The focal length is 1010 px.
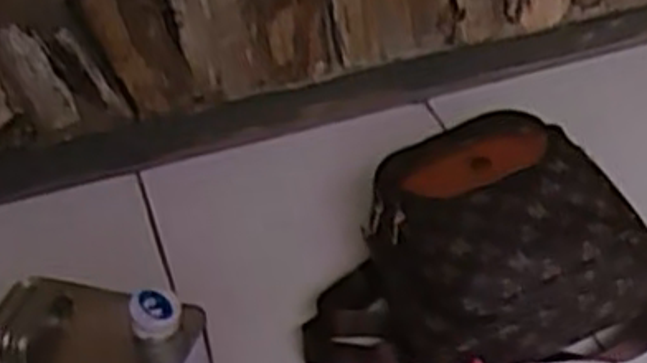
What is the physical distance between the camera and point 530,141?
0.997 meters

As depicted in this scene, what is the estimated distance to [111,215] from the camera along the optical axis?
119.2 centimetres

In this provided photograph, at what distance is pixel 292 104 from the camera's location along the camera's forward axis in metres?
1.259

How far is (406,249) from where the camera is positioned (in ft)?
3.243

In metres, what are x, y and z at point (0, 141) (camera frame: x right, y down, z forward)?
(-0.367, -0.045, 1.161)

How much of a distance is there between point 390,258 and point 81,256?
389 millimetres

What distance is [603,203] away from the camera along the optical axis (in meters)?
0.934

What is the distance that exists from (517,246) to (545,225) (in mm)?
34

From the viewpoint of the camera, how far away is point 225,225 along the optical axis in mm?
1179

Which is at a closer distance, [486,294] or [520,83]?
[486,294]

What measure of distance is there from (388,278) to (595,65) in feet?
1.676

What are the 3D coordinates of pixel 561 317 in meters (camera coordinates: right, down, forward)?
(0.221, 0.126, 0.919)

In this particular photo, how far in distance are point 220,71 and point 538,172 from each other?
0.425 meters

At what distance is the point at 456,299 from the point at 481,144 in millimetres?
179

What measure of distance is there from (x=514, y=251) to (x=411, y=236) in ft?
0.370

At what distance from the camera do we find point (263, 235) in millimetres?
1156

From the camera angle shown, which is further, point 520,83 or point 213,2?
point 520,83

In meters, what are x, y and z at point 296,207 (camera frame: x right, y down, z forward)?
(-0.031, 0.030, 1.156)

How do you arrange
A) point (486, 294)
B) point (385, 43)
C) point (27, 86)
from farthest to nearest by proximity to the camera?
point (385, 43) → point (27, 86) → point (486, 294)

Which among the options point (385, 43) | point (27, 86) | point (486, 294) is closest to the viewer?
point (486, 294)

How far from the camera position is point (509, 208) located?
0.931 metres

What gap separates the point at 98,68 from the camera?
1.170 m

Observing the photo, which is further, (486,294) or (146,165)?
(146,165)
